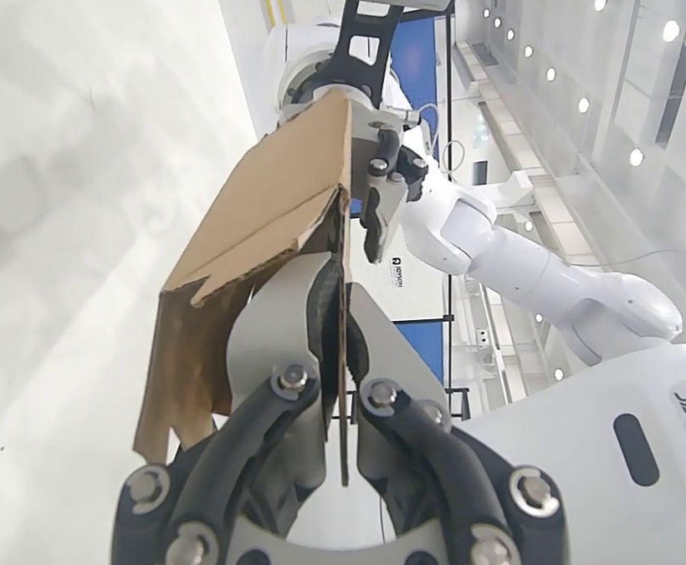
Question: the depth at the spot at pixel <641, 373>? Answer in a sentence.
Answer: Along the camera's viewing axis, the spot at pixel <641, 373> is 0.40 meters out.

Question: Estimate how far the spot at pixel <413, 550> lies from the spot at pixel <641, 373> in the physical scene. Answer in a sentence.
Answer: The vector from the spot at pixel <641, 373> to the spot at pixel <413, 550> has a length of 0.46 meters.

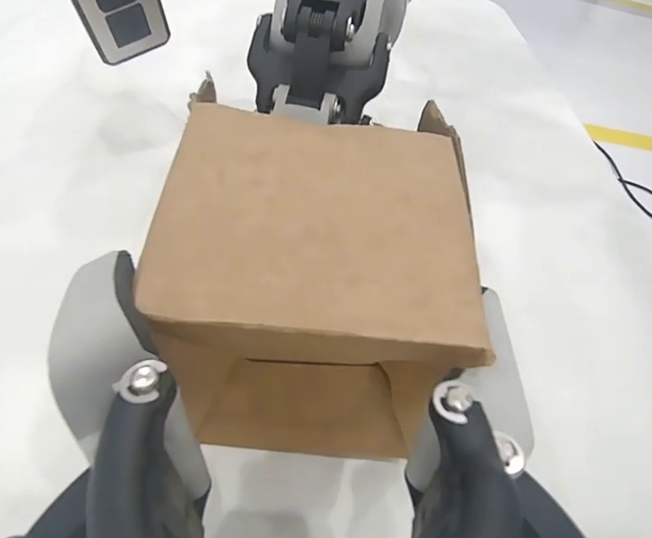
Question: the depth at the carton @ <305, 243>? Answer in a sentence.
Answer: Along the camera's viewing axis, the carton @ <305, 243> is 0.10 meters out.

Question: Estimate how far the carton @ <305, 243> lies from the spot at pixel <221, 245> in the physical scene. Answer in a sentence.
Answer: The vector from the spot at pixel <221, 245> to the carton @ <305, 243> has a length of 0.02 meters.

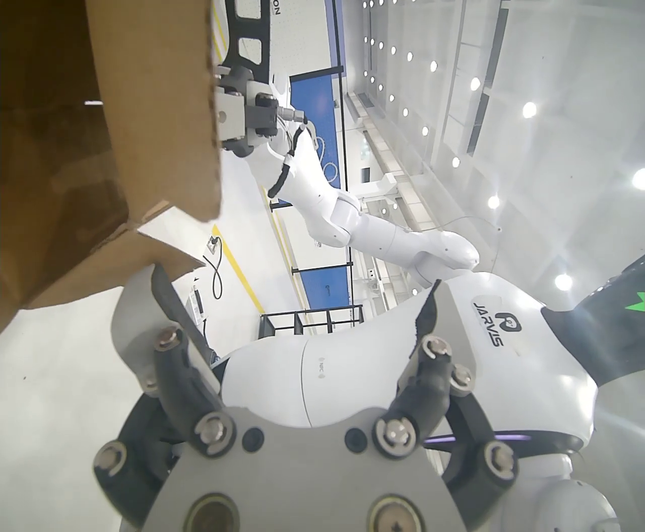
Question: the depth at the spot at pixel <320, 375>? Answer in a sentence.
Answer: Along the camera's viewing axis, the spot at pixel <320, 375> is 0.44 meters out.

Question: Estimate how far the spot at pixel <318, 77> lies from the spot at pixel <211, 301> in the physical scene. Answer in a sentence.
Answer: The vector from the spot at pixel <211, 301> to the spot at pixel <318, 77> has a length of 2.46 meters.

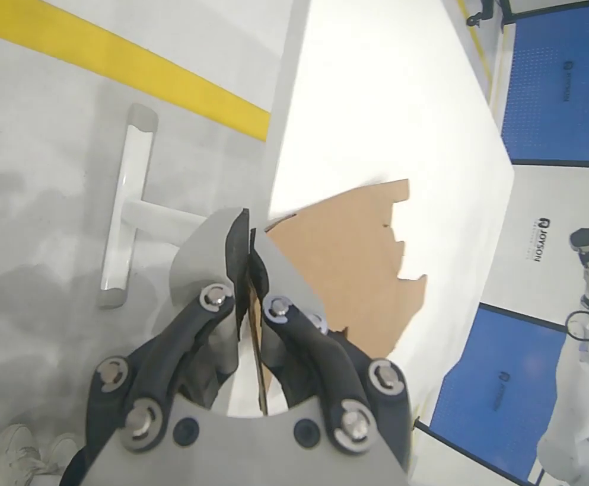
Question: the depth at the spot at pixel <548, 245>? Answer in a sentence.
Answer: Along the camera's viewing axis, the spot at pixel <548, 245> is 2.81 meters out.

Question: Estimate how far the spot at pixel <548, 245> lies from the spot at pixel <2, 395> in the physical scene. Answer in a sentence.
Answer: The vector from the spot at pixel <2, 395> to the spot at pixel <548, 245> has a length of 3.75 meters.

